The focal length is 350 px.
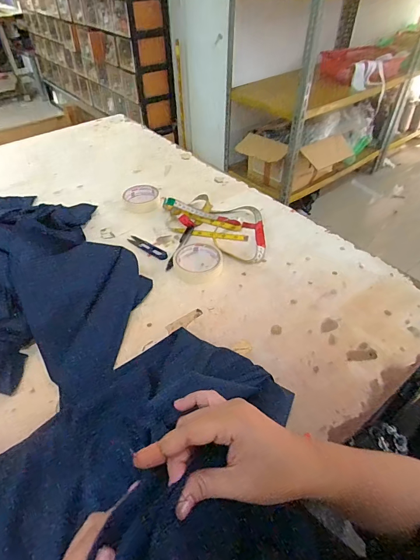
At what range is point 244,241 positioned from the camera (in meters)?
0.673

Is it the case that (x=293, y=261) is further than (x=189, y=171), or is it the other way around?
(x=189, y=171)

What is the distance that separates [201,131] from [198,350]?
77.70 inches

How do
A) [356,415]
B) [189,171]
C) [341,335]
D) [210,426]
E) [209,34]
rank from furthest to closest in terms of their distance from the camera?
1. [209,34]
2. [189,171]
3. [341,335]
4. [356,415]
5. [210,426]

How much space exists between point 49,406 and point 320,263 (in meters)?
0.491

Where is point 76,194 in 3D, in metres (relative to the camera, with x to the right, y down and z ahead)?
(-0.317, -0.204, 0.822)

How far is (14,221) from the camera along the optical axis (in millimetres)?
539

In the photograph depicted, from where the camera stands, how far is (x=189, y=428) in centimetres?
24.2

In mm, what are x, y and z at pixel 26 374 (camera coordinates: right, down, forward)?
(-258, 132, 485)

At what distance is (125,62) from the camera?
2068 mm

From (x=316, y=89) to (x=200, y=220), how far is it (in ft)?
6.102

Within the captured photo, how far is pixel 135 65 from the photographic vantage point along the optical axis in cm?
205.2

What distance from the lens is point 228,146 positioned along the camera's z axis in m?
2.011

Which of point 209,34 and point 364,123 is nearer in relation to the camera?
point 209,34

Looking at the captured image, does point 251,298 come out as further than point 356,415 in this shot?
Yes

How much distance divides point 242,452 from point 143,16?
2365 mm

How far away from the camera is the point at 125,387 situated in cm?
44.7

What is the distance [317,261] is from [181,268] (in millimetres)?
251

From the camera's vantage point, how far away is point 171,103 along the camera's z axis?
234.3cm

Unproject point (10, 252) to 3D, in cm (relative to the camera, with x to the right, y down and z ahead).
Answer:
(-29.4, -4.0, 50.9)

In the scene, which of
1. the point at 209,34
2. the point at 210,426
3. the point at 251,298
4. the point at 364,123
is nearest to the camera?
the point at 210,426

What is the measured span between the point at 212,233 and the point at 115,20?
1.993 m

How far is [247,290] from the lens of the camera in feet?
1.947
